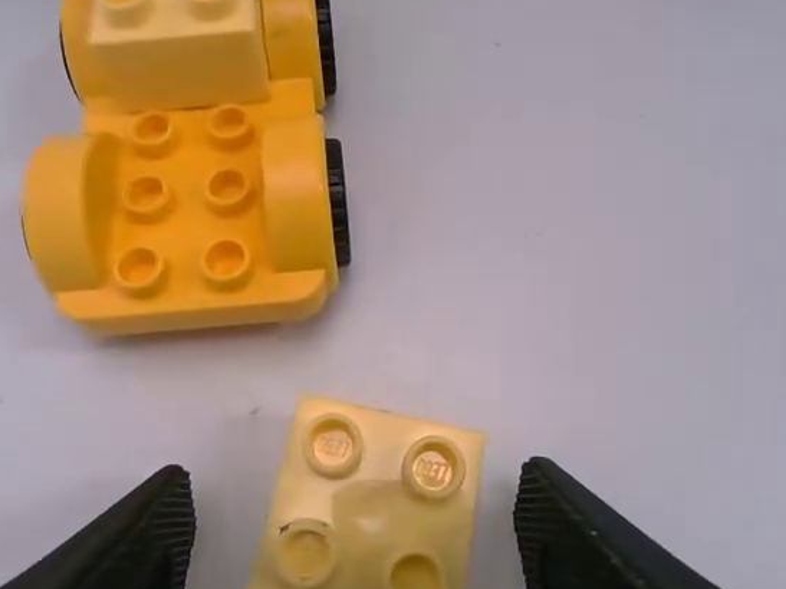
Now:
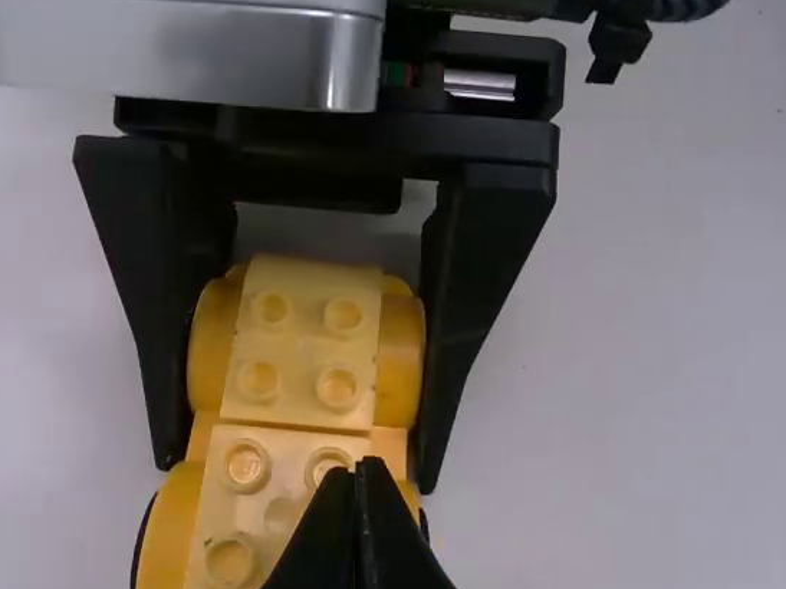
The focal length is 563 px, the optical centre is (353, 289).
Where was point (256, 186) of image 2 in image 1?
out of view
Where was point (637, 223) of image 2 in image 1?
out of view
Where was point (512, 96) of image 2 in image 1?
out of view
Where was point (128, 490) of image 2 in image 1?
hidden
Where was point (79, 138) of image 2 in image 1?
moved
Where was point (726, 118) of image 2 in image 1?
out of view
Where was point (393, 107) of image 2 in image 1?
out of view
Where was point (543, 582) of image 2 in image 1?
[552, 227]
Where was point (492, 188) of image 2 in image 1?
out of view
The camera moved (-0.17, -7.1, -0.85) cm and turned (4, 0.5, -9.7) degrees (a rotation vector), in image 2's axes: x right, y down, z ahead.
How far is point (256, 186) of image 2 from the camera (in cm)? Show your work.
In image 1: out of view, so can't triangulate
Depth by eye ≈ 16.1 cm
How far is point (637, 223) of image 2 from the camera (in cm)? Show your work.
In image 1: out of view, so can't triangulate
Depth by eye ≈ 19.5 cm
